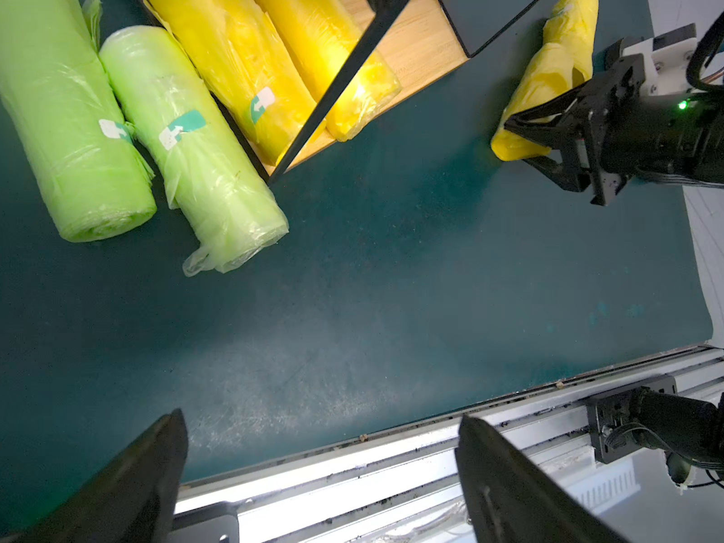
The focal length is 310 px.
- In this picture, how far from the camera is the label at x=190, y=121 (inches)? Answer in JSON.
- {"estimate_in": 6.9}
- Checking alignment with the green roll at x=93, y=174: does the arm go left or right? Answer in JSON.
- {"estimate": "left"}
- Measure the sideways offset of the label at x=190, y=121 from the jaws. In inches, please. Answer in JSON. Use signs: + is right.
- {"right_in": -3.0}
